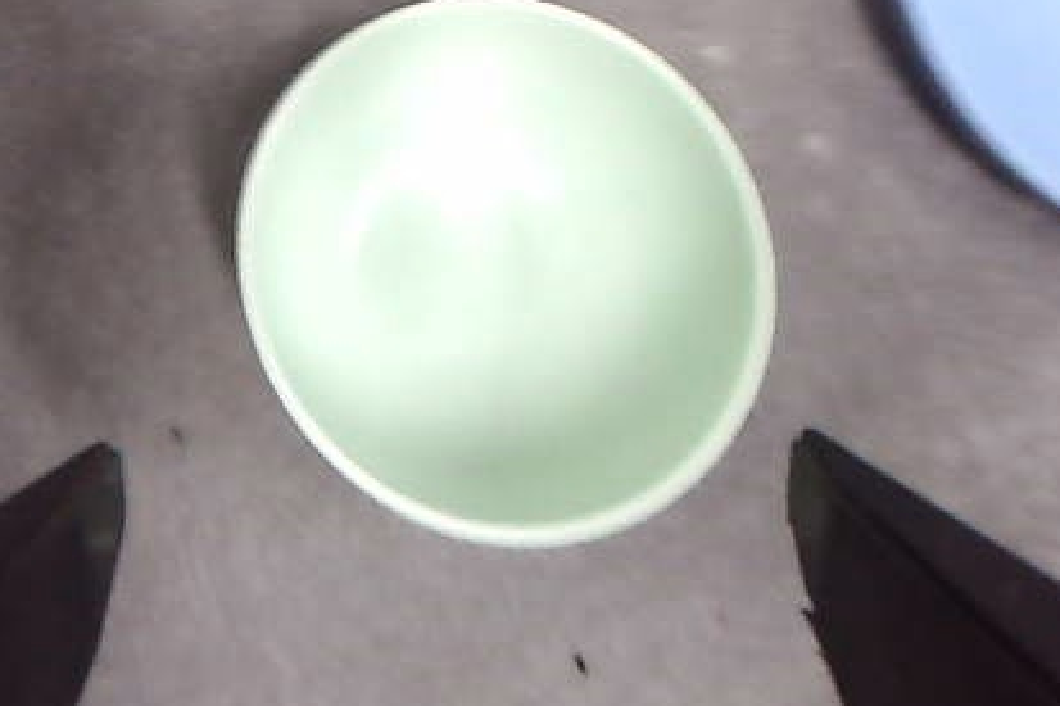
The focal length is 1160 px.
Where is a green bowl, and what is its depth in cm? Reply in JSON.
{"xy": [506, 247], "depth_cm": 33.9}
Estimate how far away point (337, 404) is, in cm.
28.5
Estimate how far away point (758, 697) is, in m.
0.33
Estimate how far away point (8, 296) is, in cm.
30.9
